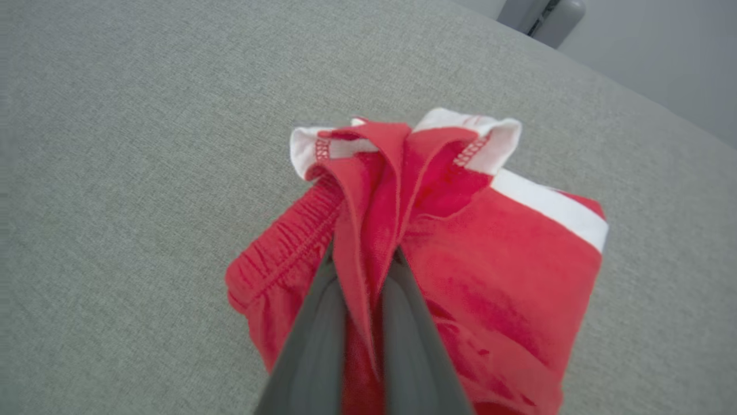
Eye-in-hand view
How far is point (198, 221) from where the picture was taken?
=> The camera is 16.1 cm from point (198, 221).
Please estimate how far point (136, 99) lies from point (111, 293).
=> Approximately 12.4 cm.
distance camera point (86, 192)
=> Roughly 16.5 cm.
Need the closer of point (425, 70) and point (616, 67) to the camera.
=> Point (425, 70), by the look of it.
